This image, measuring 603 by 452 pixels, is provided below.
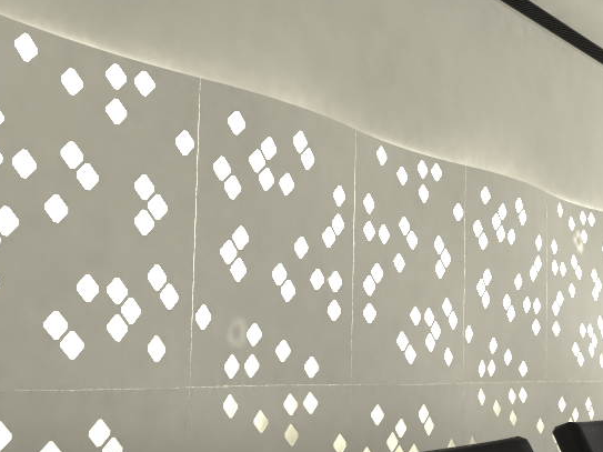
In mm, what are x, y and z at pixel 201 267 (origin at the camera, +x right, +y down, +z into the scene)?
(-210, 86, 2060)

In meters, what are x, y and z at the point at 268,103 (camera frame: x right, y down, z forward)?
(-0.08, -0.28, 2.24)

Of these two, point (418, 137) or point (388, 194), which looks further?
point (418, 137)

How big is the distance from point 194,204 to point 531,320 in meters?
1.69

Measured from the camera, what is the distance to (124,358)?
1.84m

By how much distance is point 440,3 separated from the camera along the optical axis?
3.09 meters

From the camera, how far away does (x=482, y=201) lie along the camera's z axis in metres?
3.10

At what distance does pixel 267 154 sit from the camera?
2.36m

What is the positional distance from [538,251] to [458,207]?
46 cm

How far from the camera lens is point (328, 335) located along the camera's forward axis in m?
2.43

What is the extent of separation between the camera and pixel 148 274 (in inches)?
79.4

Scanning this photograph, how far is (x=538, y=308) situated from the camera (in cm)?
356

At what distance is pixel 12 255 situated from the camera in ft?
5.45

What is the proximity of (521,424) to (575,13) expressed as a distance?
4.65 feet

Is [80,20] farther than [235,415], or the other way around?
[235,415]

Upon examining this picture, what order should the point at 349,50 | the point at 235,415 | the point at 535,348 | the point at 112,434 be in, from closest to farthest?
the point at 112,434 → the point at 235,415 → the point at 349,50 → the point at 535,348

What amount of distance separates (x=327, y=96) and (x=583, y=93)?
176cm

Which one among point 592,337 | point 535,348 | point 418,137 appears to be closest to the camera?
point 418,137

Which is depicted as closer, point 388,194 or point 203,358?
point 203,358

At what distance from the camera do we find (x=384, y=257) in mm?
2646

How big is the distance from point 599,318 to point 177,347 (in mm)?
2486

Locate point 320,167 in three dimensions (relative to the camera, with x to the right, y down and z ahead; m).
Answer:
(0.04, -0.14, 2.41)

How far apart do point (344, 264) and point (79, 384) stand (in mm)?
924
